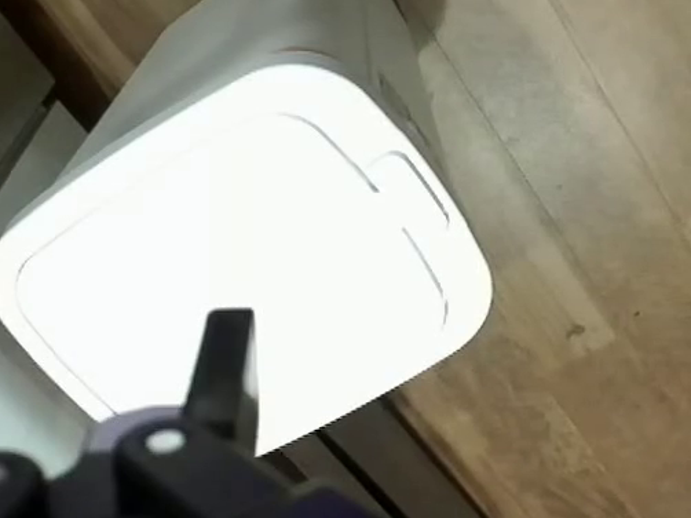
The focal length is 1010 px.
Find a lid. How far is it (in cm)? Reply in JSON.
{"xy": [234, 211], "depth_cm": 80.7}
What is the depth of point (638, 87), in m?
1.363
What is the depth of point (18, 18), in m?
1.312
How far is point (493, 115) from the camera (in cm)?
138.9
